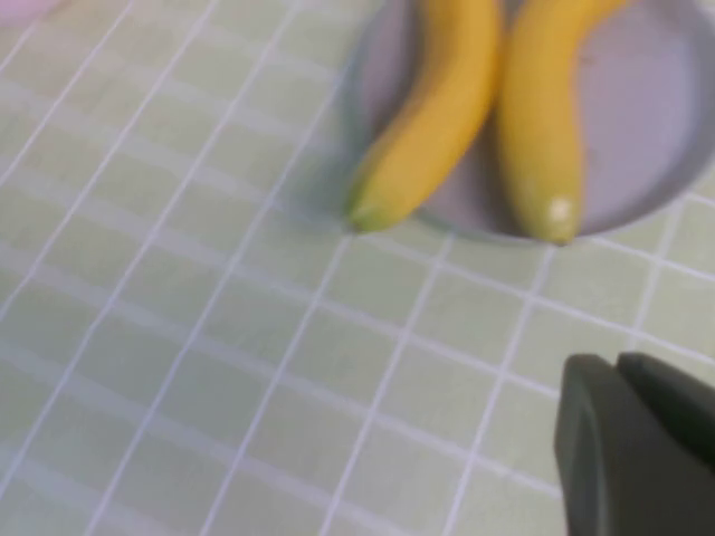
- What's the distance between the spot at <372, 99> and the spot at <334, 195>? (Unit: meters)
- 0.061 m
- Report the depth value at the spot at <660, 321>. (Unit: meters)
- 0.332 m
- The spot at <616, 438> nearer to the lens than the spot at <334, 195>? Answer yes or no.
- yes
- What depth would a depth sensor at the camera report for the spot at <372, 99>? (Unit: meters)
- 0.380 m
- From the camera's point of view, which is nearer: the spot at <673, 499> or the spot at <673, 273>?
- the spot at <673, 499>
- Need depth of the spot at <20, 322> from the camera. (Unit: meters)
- 0.353 m
